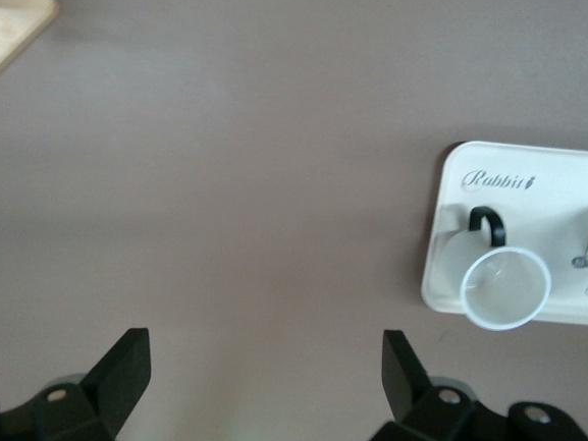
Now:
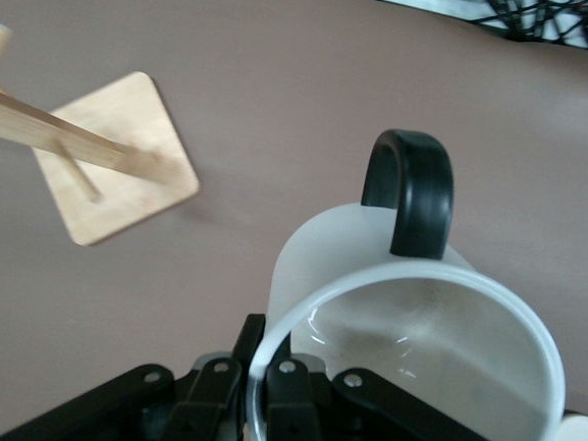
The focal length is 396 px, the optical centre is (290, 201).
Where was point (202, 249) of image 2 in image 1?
[82, 68]
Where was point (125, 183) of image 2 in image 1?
out of view
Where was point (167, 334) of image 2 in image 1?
[79, 158]
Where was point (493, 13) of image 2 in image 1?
out of view
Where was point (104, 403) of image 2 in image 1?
on the gripper
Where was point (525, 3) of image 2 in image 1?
out of view
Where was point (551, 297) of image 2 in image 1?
[437, 33]
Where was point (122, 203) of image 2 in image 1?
out of view
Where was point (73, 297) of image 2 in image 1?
out of view
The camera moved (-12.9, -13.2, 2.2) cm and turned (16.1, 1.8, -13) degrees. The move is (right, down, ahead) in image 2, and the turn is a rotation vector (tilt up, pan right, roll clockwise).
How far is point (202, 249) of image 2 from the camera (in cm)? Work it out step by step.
In image 1: (82, 68)
Lens distortion: small
Corrected for the turn = (82, 68) rotated by (-16.1, -1.8, 13) degrees = (102, 140)
Parallax in y = 140 - 249 = -109 px
Pixels from centre = 140 - 201 = -61 px
Depth = (focal length × move down - pixels from centre × move ahead) / parallax = (396 × (-13.2) - (-61) × 2.2) / (-109) = (-5227.2 - (-134.2)) / (-109) = -5093 / (-109) = 46.7 cm
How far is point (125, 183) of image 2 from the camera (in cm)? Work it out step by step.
In image 1: out of view, so can't triangulate
Estimated depth ≈ 45.9 cm
